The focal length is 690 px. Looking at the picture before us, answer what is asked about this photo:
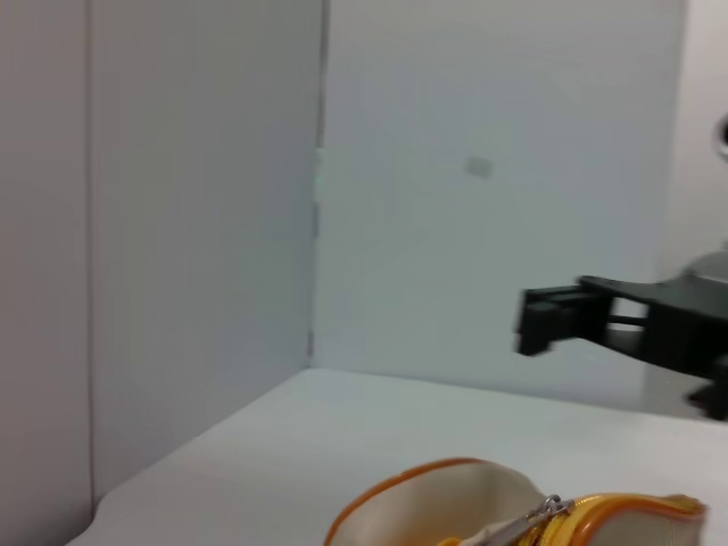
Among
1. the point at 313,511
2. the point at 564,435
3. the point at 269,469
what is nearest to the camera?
the point at 313,511

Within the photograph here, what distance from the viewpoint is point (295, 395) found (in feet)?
2.56

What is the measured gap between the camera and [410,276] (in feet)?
2.79

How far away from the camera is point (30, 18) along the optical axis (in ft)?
1.44

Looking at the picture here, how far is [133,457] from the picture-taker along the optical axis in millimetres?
568

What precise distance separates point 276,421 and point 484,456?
209 mm

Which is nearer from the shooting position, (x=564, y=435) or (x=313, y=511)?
(x=313, y=511)

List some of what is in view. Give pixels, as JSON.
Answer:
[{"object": "zipper", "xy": [552, 505]}]

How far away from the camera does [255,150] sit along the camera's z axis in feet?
2.38

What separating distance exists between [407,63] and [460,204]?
0.584 feet

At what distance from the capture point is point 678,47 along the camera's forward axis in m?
0.72

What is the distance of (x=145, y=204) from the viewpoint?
0.56 metres

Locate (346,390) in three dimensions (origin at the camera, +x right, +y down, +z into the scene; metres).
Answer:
(-0.012, 0.133, 0.804)

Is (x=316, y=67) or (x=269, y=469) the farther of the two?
(x=316, y=67)

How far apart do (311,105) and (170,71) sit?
0.28 m

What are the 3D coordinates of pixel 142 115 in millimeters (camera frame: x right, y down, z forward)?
(-169, -127, 551)

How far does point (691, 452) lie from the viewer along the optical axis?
0.65 m

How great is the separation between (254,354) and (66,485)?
0.28 m
